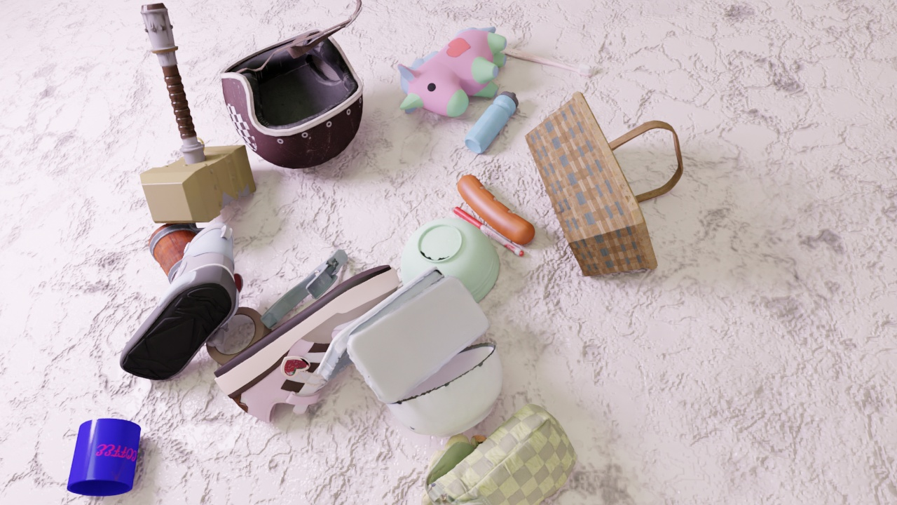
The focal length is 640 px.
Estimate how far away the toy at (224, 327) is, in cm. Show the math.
Edges: (242, 277), (213, 347)
True size ≈ 11.4 cm
Size in the image = √((242 - 213)² + (347 - 277)²) = 76 px
Distance = focal length × true size / size in the image = 640 × 11.4 / 76 = 96.0 cm
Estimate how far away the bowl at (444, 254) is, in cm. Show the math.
Edges: (404, 245), (500, 268)
True size ≈ 14.4 cm
Size in the image = √((500 - 404)² + (268 - 245)²) = 99 px
Distance = focal length × true size / size in the image = 640 × 14.4 / 99 = 93.1 cm
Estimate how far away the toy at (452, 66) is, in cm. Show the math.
Edges: (402, 102), (505, 47)
True size ≈ 20.9 cm
Size in the image = √((505 - 402)² + (102 - 47)²) = 117 px
Distance = focal length × true size / size in the image = 640 × 20.9 / 117 = 114.3 cm
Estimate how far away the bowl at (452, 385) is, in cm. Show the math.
Edges: (396, 418), (496, 347)
True size ≈ 15.2 cm
Size in the image = √((496 - 396)² + (418 - 347)²) = 123 px
Distance = focal length × true size / size in the image = 640 × 15.2 / 123 = 79.1 cm
